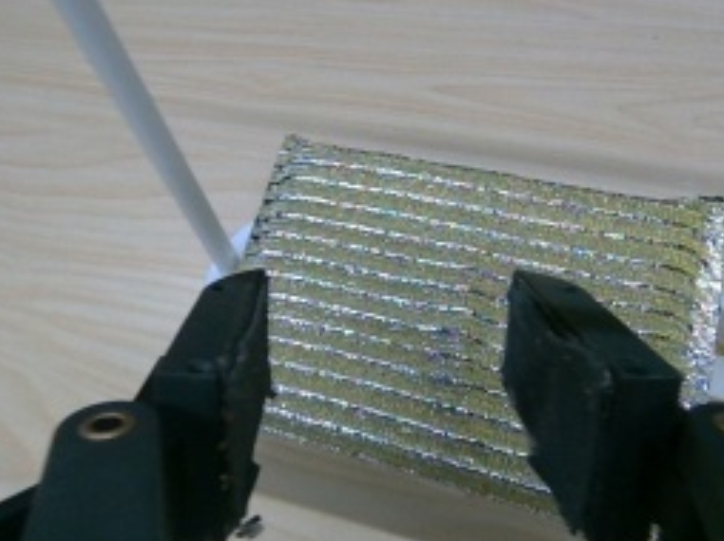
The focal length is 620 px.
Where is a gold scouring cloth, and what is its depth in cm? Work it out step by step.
Location: (391, 240)
Endpoints: (454, 481), (498, 174)
Apparent span = √((498 − 454)² + (481 − 174)²) = 310 px
Actual span ≈ 8.2 cm
Depth = focal length × actual span / apparent span = 620 × 8.2 / 310 = 16.4 cm
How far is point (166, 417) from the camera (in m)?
0.073
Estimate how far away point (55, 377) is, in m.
0.219
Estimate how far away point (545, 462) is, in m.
0.087
